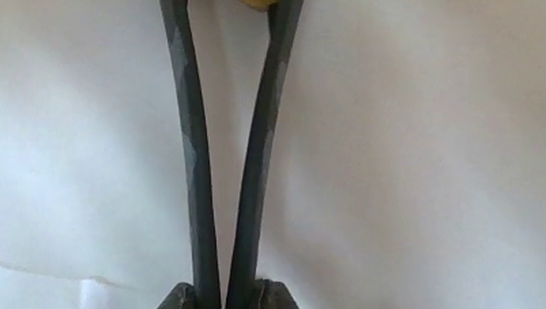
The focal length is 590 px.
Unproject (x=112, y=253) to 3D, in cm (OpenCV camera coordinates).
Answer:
(-4.4, 2.7, 15.9)

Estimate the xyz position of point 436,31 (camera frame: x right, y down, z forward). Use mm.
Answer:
(45, -34, 171)

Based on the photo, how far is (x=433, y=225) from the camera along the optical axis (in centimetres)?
15.3

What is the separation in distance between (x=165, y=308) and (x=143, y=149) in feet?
0.207

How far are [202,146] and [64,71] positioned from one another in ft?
0.206

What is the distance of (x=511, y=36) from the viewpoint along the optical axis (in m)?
0.168

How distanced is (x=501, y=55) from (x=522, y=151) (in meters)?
0.028

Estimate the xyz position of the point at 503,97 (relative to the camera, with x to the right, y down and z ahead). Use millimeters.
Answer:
(62, -15, 163)

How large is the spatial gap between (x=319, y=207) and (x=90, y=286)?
6.6 cm

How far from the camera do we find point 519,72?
16.5cm

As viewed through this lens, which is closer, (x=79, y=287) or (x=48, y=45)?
(x=79, y=287)

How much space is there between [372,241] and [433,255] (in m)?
0.016

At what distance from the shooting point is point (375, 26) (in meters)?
0.173

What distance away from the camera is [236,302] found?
125mm

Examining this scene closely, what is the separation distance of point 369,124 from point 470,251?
1.69 inches

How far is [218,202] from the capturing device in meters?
0.158

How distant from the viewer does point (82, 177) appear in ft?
0.548

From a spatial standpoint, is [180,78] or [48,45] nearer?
[180,78]

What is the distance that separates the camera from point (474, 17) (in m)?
0.171

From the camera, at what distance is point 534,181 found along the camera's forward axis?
0.154 meters

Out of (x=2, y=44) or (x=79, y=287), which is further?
(x=2, y=44)
